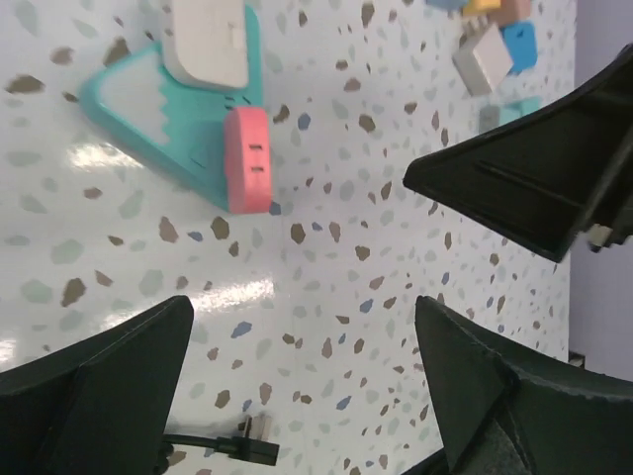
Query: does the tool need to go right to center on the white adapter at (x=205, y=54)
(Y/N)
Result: N.
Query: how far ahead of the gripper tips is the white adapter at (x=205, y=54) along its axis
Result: 16.0 cm.
